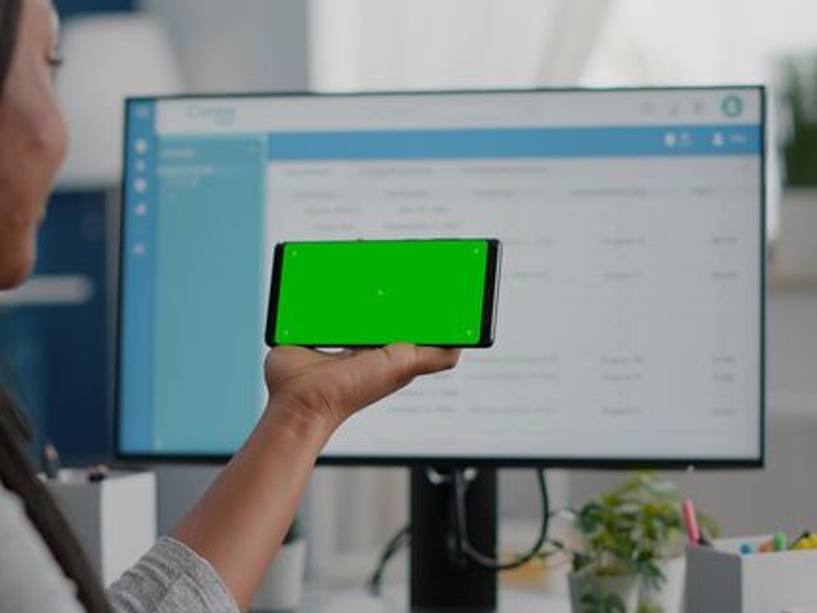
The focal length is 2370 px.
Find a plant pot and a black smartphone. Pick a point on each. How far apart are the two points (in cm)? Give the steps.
Plant pot: at (608, 589), depth: about 196.2 cm
Black smartphone: at (383, 292), depth: about 182.1 cm
Difference across the image: about 31.3 cm
Depth difference = 196.2 - 182.1 = 14.1 cm
Straight-line distance = sqrt(difference across the image^2 + depth difference^2) = sqrt(31.3^2 + 14.1^2) = 34.3 cm
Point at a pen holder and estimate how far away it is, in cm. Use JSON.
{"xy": [109, 516], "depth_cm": 202.1}
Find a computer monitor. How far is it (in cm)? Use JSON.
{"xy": [459, 166], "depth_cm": 206.6}
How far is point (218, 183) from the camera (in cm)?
210.6
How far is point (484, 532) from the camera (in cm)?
215.5
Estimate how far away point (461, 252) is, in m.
1.814
